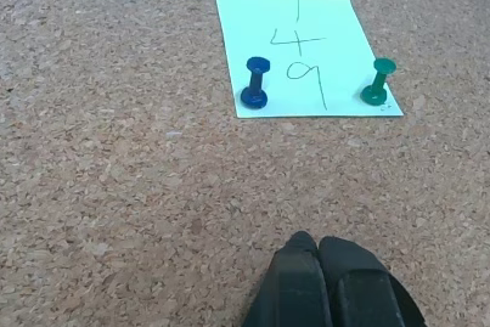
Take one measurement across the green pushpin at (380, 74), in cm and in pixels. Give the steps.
Physical size ≈ 1.4 cm
Opposite edges: (371, 103), (385, 59)
Size in the image = √((385 - 371)² + (103 - 59)²) = 46 px
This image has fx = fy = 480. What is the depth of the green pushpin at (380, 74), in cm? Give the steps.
Depth = focal length × physical size / size in the image = 480 × 1.4 / 46 = 14.6 cm
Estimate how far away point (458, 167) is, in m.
0.14
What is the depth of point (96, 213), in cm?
10.8
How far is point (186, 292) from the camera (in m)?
0.10
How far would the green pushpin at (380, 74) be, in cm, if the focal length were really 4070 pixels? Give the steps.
Depth = focal length × physical size / size in the image = 4070 × 1.4 / 46 = 123.9 cm
